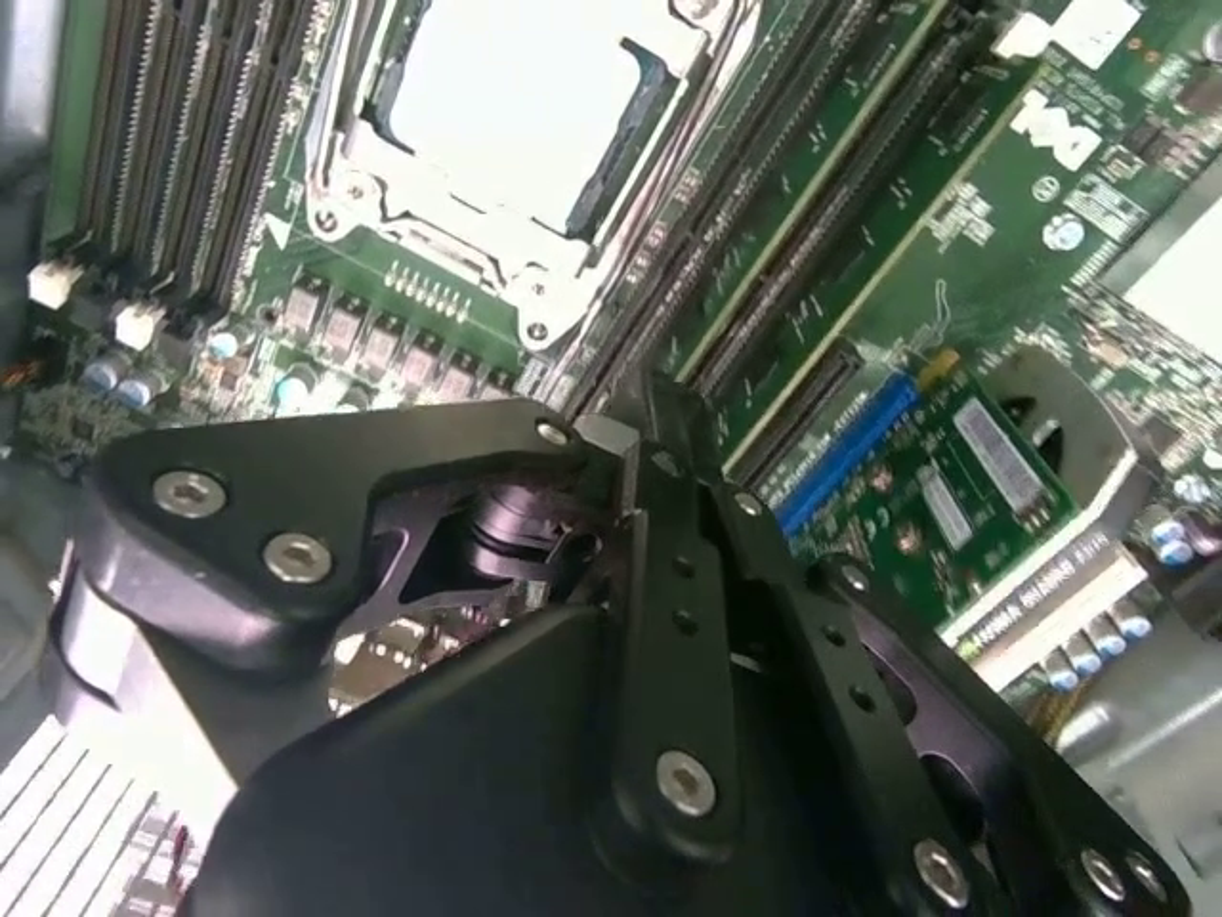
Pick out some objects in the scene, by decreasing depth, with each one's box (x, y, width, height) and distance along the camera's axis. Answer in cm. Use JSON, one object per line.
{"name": "cylindrical capacitor", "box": [1041, 651, 40, 41], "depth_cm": 23.7}
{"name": "cylindrical capacitor", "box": [1062, 634, 42, 42], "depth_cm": 23.2}
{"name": "cylindrical capacitor", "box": [1085, 615, 42, 44], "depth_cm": 22.9}
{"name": "cylindrical capacitor", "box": [1107, 602, 46, 40], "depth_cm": 22.3}
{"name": "cylindrical capacitor", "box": [1155, 539, 40, 28], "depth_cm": 20.6}
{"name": "cylindrical capacitor", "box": [1138, 504, 46, 44], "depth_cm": 20.5}
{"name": "cylindrical capacitor", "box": [334, 386, 38, 27], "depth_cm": 20.3}
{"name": "cylindrical capacitor", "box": [1182, 510, 40, 48], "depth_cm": 20.1}
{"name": "black memory slot", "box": [729, 340, 134, 149], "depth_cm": 20.0}
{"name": "cylindrical capacitor", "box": [115, 371, 53, 38], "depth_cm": 19.8}
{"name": "cylindrical capacitor", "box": [273, 363, 46, 50], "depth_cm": 19.7}
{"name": "cylindrical capacitor", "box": [80, 350, 52, 44], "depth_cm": 19.6}
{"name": "cylindrical capacitor", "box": [206, 325, 46, 36], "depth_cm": 18.9}
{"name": "black memory slot", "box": [202, 0, 111, 300], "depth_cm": 17.0}
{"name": "black memory slot", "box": [693, 19, 294, 380], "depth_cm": 16.3}
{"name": "black memory slot", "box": [120, 0, 86, 273], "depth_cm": 16.0}
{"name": "black memory slot", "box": [80, 0, 71, 250], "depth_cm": 15.8}
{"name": "black memory slot", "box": [164, 0, 98, 292], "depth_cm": 15.7}
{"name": "black memory slot", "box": [567, 2, 265, 411], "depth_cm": 15.3}

